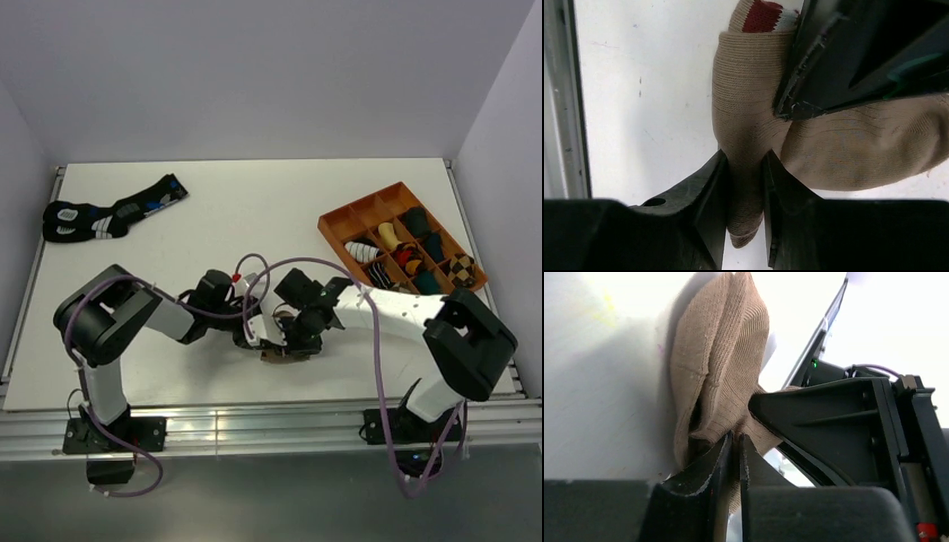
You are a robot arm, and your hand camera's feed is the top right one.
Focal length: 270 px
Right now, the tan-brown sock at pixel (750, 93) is 5.3 centimetres from the gripper tips.
